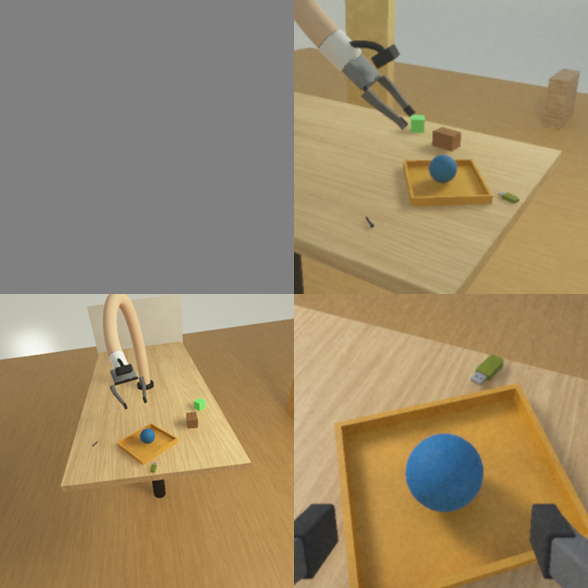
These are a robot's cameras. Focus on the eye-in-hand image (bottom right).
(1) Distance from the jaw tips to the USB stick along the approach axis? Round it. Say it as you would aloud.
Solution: nine inches
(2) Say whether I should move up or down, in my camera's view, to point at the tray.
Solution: down
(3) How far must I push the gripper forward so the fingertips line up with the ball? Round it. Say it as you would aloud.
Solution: four inches
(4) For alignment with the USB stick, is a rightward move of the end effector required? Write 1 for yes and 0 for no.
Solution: 1
